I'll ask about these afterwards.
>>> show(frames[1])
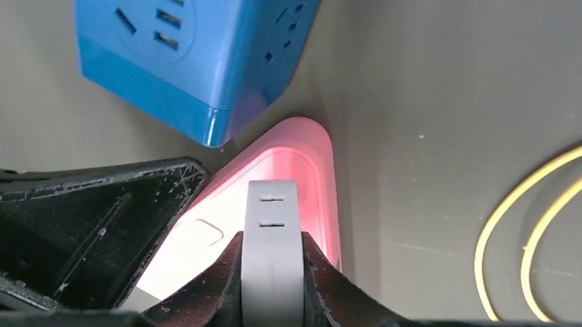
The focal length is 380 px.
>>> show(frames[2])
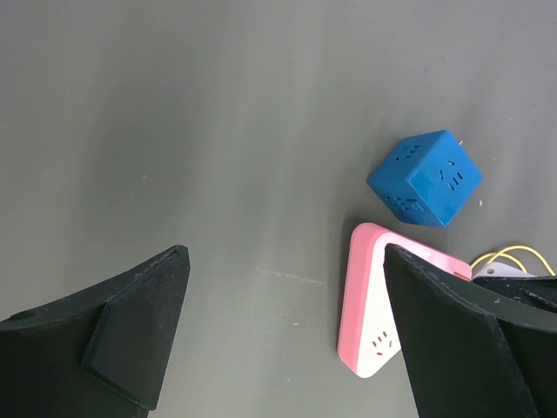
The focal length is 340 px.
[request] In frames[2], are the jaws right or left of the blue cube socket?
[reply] left
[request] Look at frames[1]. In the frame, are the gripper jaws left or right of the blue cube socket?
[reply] right
